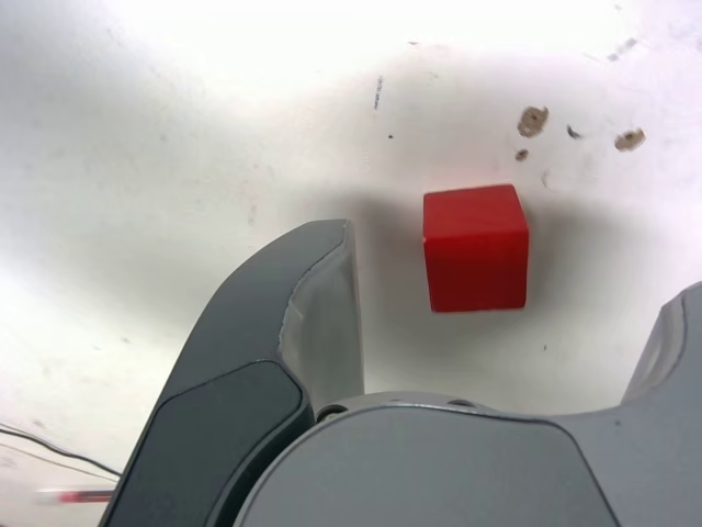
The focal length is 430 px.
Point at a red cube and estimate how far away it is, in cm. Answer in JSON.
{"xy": [475, 247], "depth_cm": 16.6}
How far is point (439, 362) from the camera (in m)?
0.262
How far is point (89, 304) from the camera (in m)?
0.278
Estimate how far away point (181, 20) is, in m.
0.170
